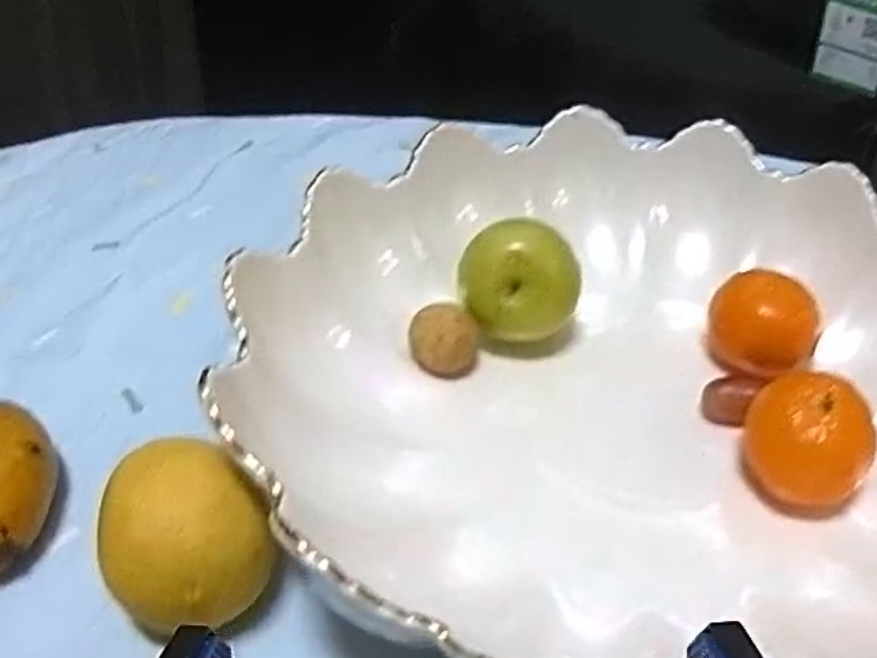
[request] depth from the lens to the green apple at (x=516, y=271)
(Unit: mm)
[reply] ~309 mm
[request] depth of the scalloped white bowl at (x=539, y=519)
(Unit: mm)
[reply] ~272 mm
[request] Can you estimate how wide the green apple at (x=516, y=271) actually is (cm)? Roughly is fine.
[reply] ~4 cm
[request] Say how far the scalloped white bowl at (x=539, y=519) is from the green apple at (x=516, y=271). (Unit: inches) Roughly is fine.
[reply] ~4 in
